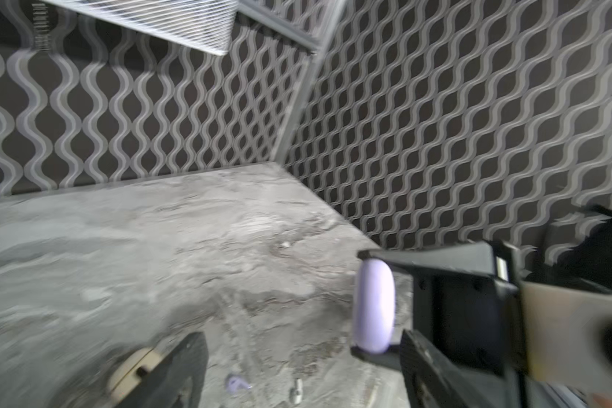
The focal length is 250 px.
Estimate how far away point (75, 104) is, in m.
0.431
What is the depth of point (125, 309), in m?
0.349
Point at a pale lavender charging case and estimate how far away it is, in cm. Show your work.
Position in the image: (373, 301)
Opposite edges: (353, 304), (394, 308)
Size in pixels = √((394 − 353)² + (308 − 304)²) = 41 px
Real size ≈ 2.2 cm
Depth = focal length × real size / size in pixels = 250 × 2.2 / 41 = 13.4 cm
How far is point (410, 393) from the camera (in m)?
0.089
